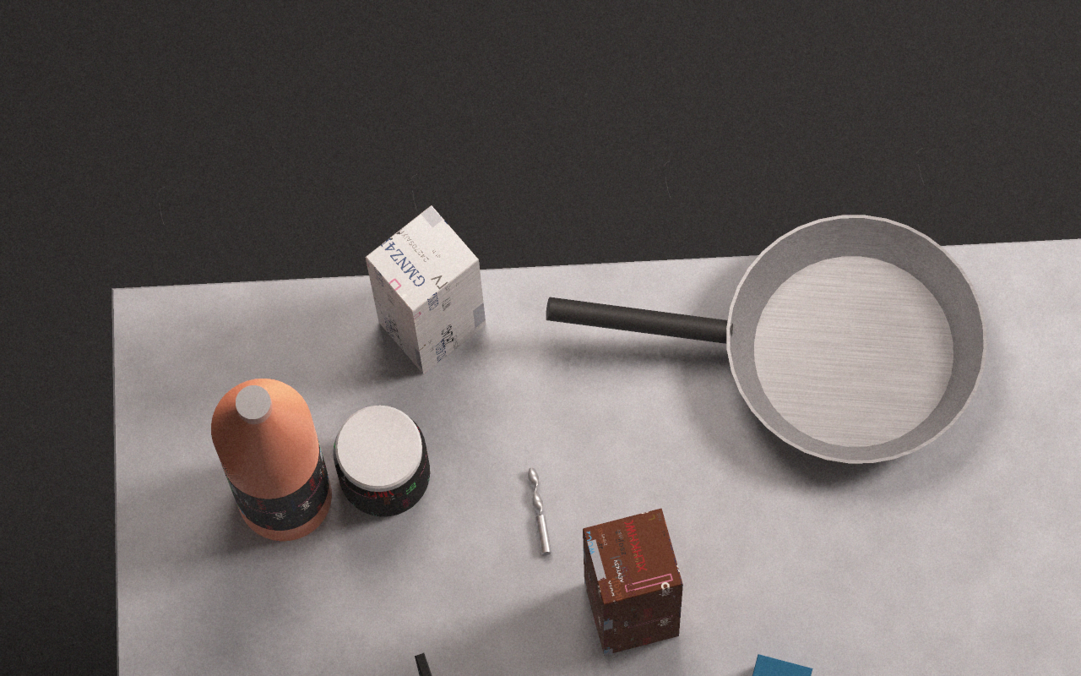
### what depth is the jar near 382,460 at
The jar near 382,460 sits about 10.9 ft away.

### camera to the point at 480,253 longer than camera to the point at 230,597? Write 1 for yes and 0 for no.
1

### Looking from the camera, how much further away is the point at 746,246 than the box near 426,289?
Depth difference is 3.2 ft.

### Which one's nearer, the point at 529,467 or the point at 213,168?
The nearer one is the point at 529,467.

